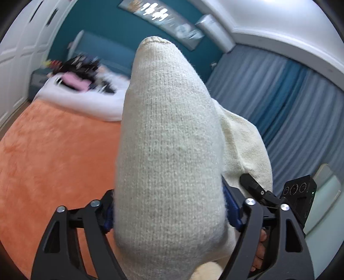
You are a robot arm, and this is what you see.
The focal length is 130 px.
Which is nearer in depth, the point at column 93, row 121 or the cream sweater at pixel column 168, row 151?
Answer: The cream sweater at pixel column 168, row 151
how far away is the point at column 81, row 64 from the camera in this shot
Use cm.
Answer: 84.0 centimeters
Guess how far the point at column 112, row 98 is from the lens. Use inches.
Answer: 37.0 inches
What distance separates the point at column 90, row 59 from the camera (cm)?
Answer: 88.9 centimeters
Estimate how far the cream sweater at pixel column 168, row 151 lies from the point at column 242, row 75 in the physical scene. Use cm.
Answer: 234.4 centimeters
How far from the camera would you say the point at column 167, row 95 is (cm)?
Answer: 9.6 centimeters
